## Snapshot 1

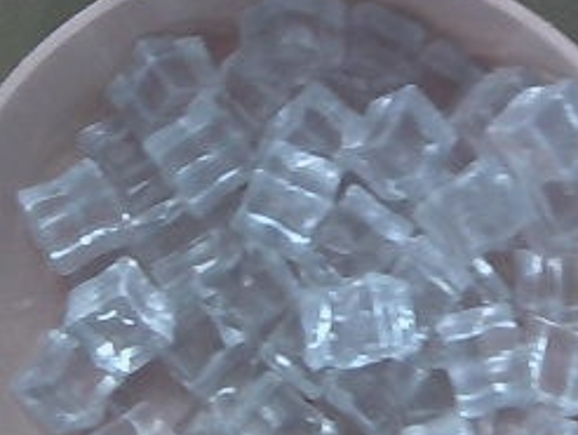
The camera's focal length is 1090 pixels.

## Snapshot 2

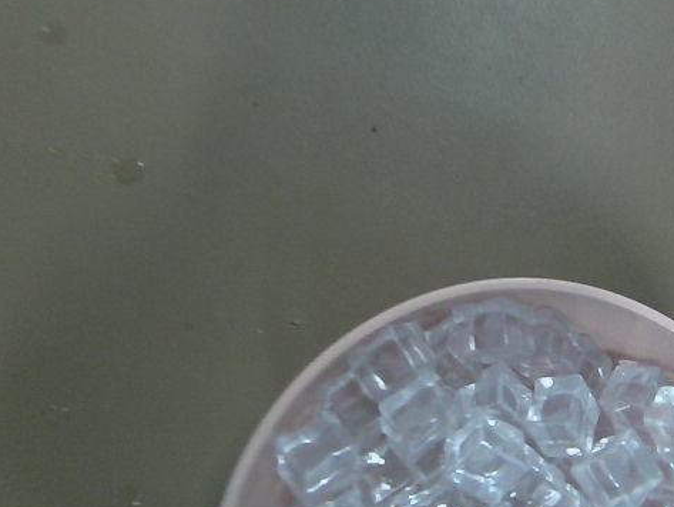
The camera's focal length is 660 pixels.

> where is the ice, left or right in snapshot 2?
right
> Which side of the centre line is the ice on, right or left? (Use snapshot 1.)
left
